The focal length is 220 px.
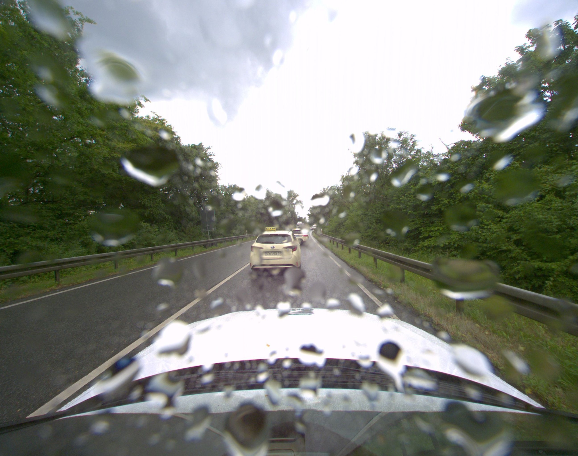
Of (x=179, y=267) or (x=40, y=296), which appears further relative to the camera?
(x=179, y=267)

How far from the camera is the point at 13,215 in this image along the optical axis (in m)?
8.18

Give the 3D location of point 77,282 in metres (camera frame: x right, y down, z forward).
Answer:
(-6.38, 1.65, 6.41)

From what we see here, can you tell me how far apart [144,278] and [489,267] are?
1117cm

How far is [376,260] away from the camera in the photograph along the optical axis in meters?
7.61

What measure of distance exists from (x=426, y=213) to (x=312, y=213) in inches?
1846

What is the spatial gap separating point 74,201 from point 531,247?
68.0 ft

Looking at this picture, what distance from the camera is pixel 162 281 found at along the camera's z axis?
20.7 ft

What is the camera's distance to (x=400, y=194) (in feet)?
42.7

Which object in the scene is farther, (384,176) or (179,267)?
(384,176)

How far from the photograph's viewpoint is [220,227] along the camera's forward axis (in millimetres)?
27369

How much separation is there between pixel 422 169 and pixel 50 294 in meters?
15.4

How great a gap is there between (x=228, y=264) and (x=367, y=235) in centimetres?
1263

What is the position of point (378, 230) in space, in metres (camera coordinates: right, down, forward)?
(6.46, 0.26, 16.26)

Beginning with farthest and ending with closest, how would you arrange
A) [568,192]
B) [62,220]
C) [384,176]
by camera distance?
[384,176]
[62,220]
[568,192]

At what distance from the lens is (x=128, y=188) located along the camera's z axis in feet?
49.6

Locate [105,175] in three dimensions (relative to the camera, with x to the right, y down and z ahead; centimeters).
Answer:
(-1207, -327, 1390)

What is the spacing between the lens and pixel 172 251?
14.3m

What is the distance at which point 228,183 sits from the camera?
41641 mm

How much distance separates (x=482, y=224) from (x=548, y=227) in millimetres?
1294

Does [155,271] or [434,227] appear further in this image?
[434,227]

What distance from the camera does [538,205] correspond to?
6.05m

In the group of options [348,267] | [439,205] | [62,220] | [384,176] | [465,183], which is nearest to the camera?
[348,267]
